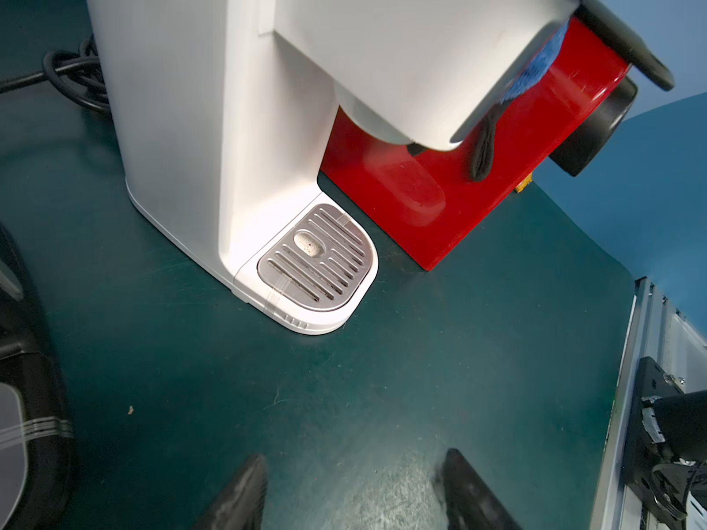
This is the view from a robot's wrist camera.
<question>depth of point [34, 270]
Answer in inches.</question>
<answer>6.9 inches</answer>
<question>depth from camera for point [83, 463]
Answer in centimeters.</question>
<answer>14.5 centimeters</answer>
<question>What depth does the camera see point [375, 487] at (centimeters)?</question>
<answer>18.9 centimeters</answer>
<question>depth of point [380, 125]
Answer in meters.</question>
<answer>0.130 meters</answer>
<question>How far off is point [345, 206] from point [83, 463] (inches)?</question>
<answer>9.6 inches</answer>
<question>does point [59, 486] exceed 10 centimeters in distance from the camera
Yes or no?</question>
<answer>yes</answer>
